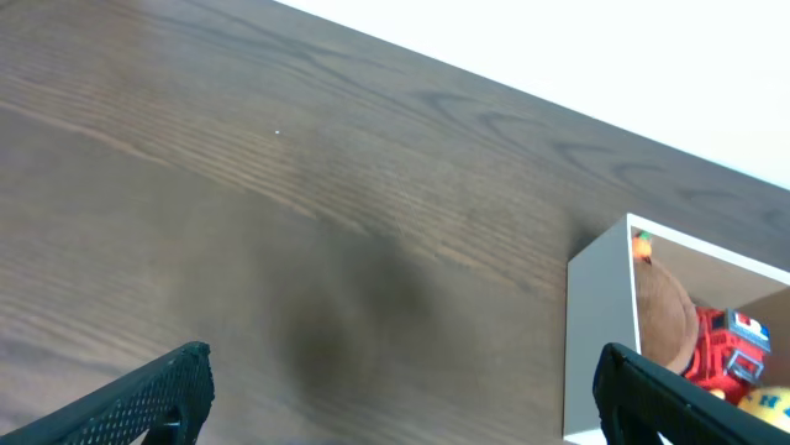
Aligning the claw with the yellow ball at (767, 402) in the tool frame takes 292mm right and 193mm down.
Ignoring sideways offset, the yellow ball at (767, 402) is ahead of the fingertips along the gripper's pointing direction by 150mm.
